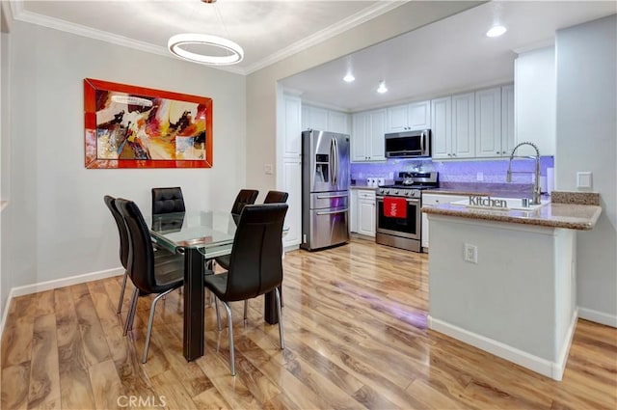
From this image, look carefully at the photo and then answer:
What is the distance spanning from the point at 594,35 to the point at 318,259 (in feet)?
11.3

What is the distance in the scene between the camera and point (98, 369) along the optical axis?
1.87 m

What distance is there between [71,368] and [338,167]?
13.1 feet

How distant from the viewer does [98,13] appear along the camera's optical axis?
2891 mm

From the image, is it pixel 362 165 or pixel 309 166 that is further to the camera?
pixel 362 165

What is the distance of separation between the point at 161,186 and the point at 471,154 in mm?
4131

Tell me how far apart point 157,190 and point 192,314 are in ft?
6.48

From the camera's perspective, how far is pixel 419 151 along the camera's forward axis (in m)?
4.99

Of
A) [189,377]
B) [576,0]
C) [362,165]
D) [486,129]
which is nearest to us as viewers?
[189,377]

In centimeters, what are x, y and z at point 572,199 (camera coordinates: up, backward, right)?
(5, -259, 213)

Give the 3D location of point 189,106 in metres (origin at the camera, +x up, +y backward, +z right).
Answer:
(1.20, -3.92, -1.45)

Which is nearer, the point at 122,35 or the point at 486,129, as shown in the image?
the point at 122,35

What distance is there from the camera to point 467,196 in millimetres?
4285

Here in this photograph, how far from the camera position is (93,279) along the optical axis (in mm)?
3398

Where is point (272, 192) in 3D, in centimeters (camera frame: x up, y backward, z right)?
(12, -301, -34)

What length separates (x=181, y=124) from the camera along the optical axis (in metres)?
3.85

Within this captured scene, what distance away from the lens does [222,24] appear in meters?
3.06

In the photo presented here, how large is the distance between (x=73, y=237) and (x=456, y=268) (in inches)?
140

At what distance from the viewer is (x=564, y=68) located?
260 centimetres

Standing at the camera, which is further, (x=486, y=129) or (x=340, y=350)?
(x=486, y=129)

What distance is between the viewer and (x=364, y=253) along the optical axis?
465 cm

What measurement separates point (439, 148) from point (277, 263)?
3.79 metres

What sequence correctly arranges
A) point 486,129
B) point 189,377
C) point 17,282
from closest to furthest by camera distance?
1. point 189,377
2. point 17,282
3. point 486,129
